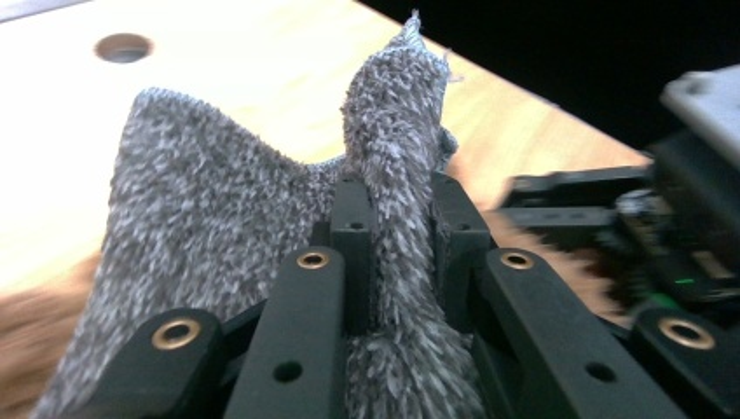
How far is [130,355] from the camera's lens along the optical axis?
0.056 m

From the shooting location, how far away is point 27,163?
0.815 ft

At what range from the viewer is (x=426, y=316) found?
0.084 meters

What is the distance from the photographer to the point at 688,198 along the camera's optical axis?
0.403 feet

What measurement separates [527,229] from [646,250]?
0.044 metres

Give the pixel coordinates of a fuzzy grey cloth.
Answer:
(210, 236)

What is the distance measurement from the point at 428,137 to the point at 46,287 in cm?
22.1

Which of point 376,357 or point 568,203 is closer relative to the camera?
point 376,357

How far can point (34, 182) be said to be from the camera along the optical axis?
240mm

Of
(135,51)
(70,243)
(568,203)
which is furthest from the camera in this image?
(135,51)

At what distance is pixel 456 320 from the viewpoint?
86mm

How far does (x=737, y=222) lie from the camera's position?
108mm

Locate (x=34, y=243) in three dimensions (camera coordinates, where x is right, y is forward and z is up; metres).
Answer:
(-0.194, 0.217, -0.019)

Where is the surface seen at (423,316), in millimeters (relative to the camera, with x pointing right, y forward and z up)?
(12, 84, -24)

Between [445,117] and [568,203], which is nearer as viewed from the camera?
[568,203]

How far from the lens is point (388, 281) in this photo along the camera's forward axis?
0.289 ft

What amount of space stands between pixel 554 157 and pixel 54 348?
376 millimetres
